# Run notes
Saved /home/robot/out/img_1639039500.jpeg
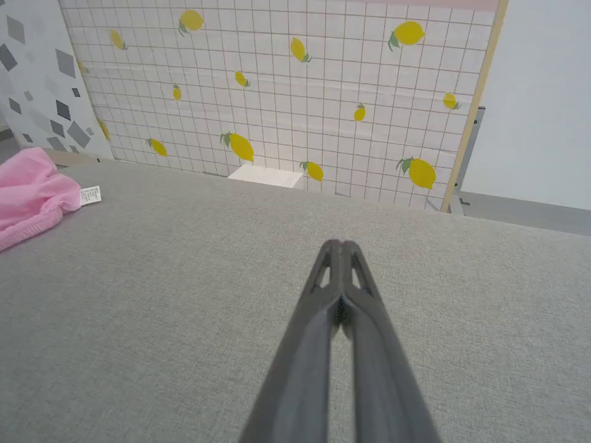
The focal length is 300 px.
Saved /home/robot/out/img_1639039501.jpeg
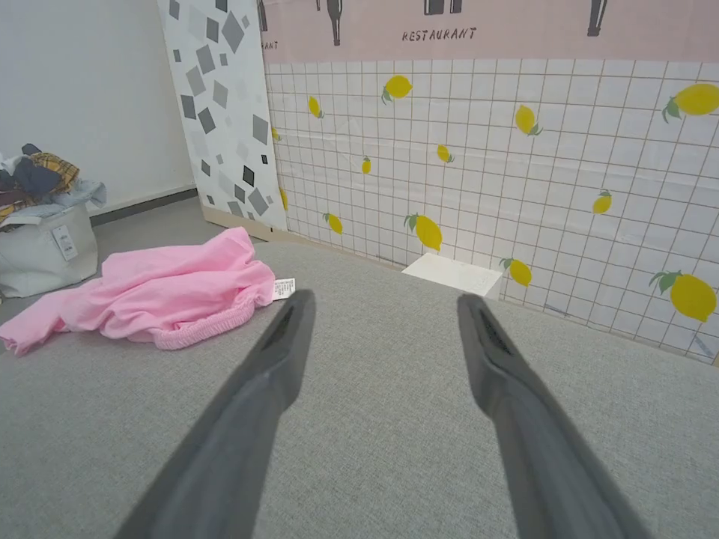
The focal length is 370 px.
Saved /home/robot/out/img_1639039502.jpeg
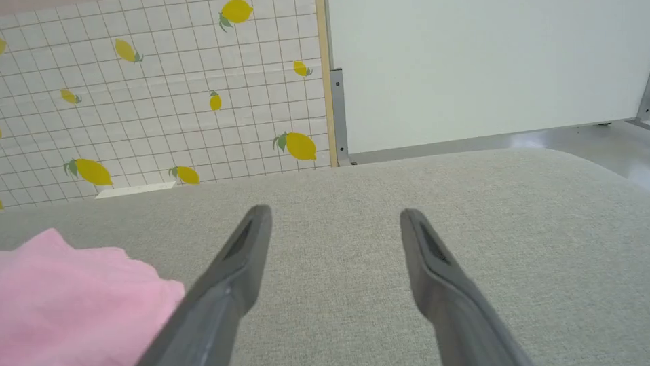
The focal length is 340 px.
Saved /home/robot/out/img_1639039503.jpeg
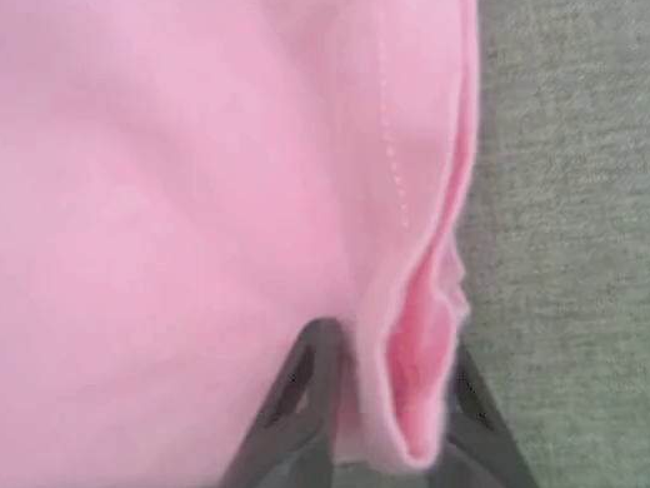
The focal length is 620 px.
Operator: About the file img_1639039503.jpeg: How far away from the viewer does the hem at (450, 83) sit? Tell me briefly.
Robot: Roughly 95 mm.
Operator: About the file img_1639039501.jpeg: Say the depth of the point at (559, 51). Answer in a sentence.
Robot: I'd say 669 mm.
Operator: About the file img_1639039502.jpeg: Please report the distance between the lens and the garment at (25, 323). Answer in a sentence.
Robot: The garment at (25, 323) sits about 179 mm away.
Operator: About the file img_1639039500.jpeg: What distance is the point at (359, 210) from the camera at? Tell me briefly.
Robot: 414 mm or so.
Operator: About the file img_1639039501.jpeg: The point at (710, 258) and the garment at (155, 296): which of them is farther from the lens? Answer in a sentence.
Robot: The point at (710, 258) is further.
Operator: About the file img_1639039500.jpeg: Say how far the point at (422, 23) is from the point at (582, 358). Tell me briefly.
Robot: approx 744 mm
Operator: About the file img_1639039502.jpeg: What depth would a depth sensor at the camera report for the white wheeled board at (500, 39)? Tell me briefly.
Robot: Depth: 1027 mm.
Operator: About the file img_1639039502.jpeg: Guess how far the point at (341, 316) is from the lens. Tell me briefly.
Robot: Somewhere near 229 mm.
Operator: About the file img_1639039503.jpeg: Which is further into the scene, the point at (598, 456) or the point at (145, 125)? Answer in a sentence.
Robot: The point at (145, 125) is the farther one.
